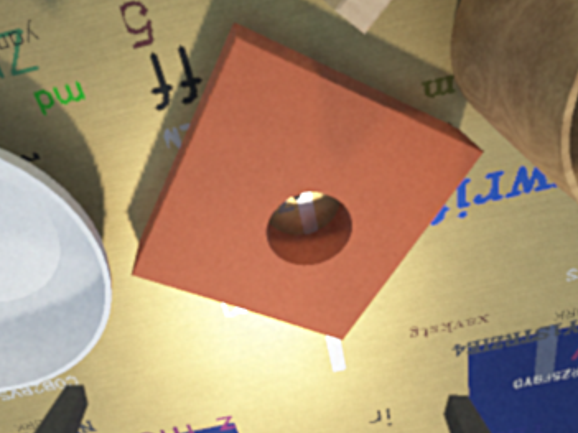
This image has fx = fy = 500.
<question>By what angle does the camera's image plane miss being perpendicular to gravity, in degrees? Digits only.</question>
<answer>33</answer>
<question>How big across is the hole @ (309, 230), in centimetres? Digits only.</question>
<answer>3.2</answer>
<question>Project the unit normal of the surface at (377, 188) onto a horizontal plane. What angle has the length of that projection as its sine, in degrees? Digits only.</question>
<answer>0</answer>
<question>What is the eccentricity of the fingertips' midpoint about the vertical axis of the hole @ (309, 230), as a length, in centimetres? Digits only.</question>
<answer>2.3</answer>
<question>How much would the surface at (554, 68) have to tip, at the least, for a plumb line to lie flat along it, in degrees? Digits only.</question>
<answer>1</answer>
